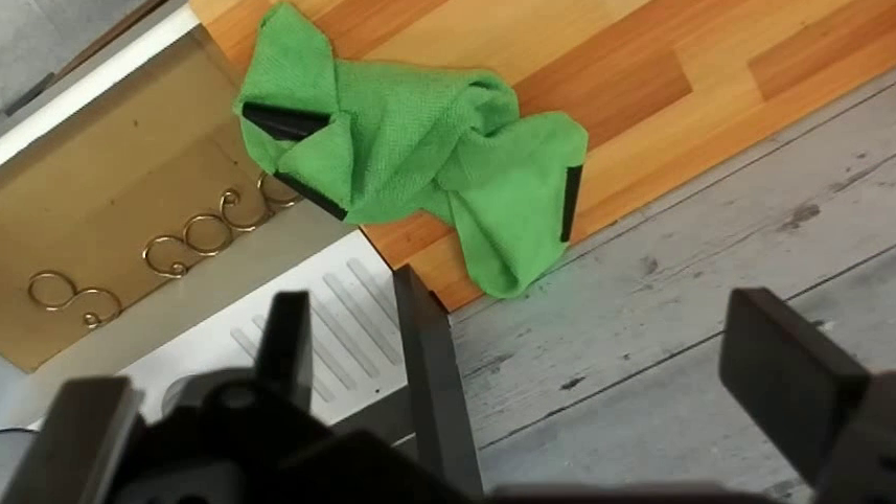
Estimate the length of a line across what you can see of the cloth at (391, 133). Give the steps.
Physical size ≈ 20.2 cm
Edge pixels: (251, 62), (572, 225)
Size in pixels = √((572 - 251)² + (225 - 62)²) = 360 px
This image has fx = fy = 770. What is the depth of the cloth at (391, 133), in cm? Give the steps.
Depth = focal length · physical size / size in pixels = 770 · 20.2 / 360 = 43.2 cm
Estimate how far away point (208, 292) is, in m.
0.534
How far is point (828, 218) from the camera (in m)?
0.373
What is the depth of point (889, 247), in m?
0.342
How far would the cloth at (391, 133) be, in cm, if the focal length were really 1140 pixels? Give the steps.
Depth = focal length · physical size / size in pixels = 1140 · 20.2 / 360 = 64.0 cm
